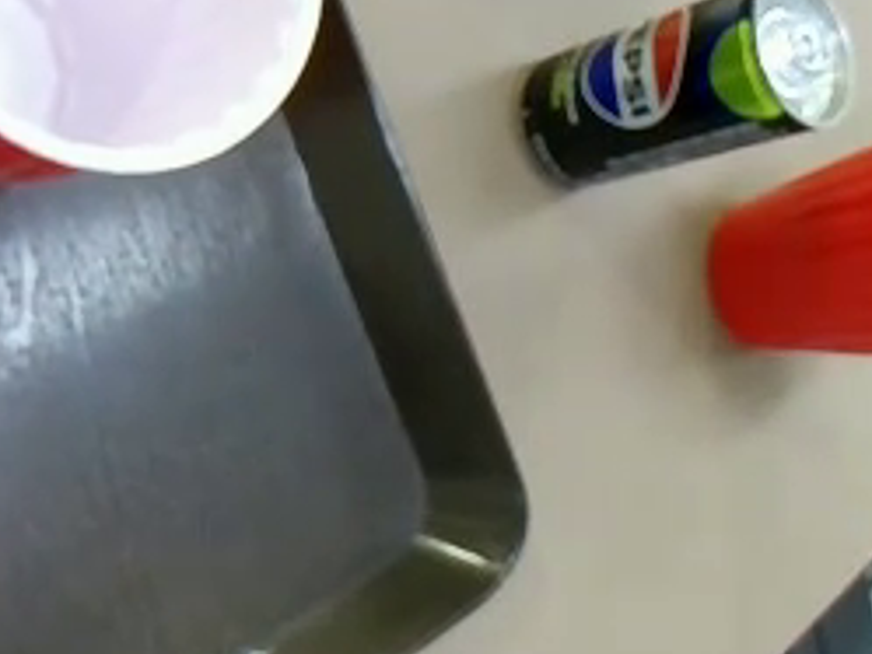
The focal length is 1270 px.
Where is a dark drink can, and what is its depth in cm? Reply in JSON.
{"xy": [684, 71], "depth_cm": 41.0}
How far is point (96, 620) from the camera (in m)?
0.33
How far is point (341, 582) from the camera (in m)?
0.39
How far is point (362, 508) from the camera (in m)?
0.40
